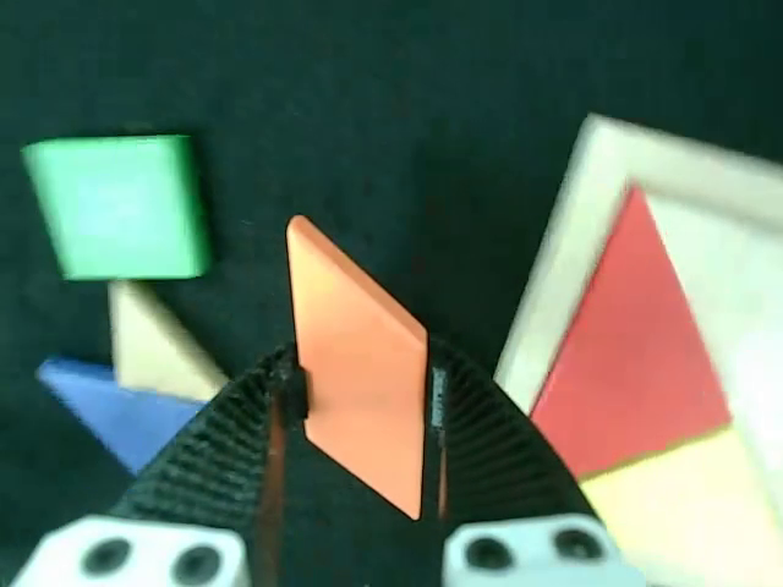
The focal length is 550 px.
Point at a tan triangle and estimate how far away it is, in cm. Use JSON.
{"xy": [154, 350], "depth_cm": 16.6}
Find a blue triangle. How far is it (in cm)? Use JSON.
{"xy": [104, 405], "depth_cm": 17.5}
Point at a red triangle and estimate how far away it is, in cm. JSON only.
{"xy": [636, 329], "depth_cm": 15.1}
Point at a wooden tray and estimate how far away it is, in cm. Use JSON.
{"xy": [558, 264], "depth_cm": 14.4}
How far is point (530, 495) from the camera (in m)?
0.086
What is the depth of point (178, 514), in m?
0.082
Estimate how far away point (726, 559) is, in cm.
17.9
